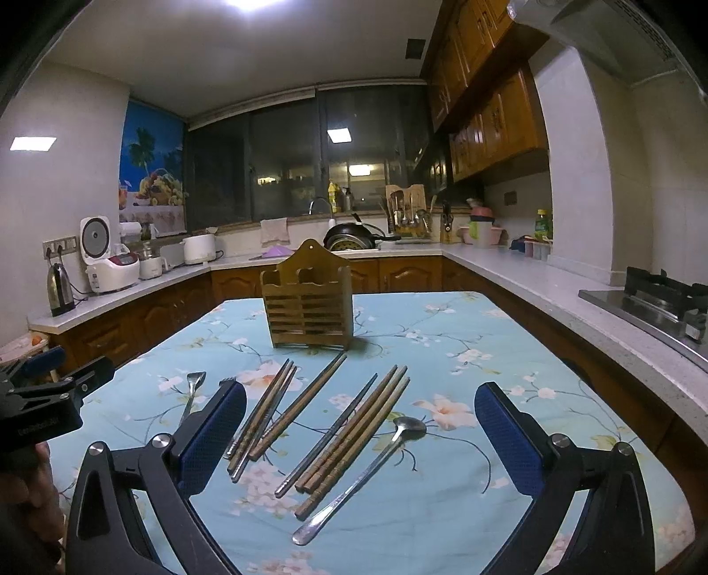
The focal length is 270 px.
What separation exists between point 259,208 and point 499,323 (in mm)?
2139

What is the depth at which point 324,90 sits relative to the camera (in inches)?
70.29

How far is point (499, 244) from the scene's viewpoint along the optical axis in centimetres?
168.7

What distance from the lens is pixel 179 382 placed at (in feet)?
1.141

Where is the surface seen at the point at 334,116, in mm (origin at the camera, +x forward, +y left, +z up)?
(1875, 207, 1546)

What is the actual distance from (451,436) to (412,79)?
2.499m

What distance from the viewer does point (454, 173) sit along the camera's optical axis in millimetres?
1826

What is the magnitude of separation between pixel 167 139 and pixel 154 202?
63.5 cm

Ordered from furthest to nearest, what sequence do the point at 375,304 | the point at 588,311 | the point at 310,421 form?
the point at 375,304 > the point at 588,311 > the point at 310,421

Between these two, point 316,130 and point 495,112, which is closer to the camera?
point 495,112

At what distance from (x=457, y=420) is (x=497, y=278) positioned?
0.582 meters

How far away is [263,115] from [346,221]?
1.314 m

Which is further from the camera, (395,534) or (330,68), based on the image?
(330,68)

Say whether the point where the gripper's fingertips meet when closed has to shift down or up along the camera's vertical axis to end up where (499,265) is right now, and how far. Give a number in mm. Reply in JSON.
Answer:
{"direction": "up", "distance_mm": 167}

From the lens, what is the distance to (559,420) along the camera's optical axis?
8.72 inches

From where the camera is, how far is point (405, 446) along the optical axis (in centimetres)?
23.5

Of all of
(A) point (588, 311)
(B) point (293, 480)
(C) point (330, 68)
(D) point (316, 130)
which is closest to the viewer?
(B) point (293, 480)

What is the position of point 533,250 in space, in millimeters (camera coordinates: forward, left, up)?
(1014, -767, 232)

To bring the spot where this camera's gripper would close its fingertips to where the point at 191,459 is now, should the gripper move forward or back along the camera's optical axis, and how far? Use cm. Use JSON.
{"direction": "back", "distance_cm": 7.1}

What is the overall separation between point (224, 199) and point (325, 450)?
2.444 m

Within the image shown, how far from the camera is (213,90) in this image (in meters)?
1.480

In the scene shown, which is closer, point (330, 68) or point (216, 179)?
point (330, 68)

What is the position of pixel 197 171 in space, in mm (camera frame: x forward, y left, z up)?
(2018, 1524, 1240)

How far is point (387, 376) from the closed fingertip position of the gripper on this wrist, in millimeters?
245

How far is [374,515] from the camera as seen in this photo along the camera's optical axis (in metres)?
0.163

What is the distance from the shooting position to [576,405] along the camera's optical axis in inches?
9.17

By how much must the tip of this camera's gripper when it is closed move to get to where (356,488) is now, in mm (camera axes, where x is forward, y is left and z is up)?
(61, 4, -118)
